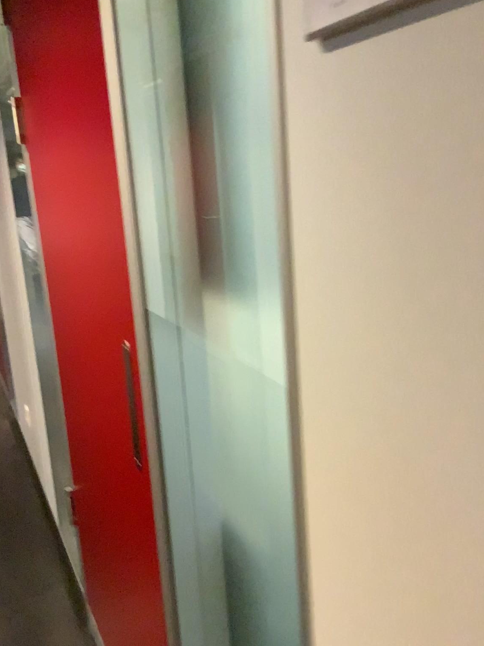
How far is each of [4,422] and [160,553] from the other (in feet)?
10.4

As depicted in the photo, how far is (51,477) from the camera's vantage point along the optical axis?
258 centimetres

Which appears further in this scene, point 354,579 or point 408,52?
point 354,579

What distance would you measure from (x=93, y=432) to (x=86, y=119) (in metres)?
0.71

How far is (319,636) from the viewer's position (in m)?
0.61

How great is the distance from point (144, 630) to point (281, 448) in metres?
0.64

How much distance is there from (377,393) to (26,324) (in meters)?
2.53

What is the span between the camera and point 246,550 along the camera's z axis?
107cm

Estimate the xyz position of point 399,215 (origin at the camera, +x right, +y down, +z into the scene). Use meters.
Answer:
(0.10, -0.07, 0.42)

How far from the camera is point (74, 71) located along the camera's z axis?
119cm

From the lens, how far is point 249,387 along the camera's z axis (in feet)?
3.22

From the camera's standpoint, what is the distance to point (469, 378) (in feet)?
1.26

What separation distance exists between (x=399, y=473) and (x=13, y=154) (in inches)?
87.5

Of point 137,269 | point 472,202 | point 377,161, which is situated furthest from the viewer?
point 137,269

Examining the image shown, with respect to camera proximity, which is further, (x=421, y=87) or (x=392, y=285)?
(x=392, y=285)

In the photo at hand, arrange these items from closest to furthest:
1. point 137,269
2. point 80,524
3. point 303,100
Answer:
1. point 303,100
2. point 137,269
3. point 80,524

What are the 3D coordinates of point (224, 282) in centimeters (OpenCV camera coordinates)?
(-3, -6, 98)

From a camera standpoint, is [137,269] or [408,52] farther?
[137,269]

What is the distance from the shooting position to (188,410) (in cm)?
103

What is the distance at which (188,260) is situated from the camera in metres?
0.98

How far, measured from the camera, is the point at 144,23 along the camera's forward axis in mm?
925

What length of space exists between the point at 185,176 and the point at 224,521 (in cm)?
53

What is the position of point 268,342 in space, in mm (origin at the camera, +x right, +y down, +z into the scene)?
(35, 26, 896)
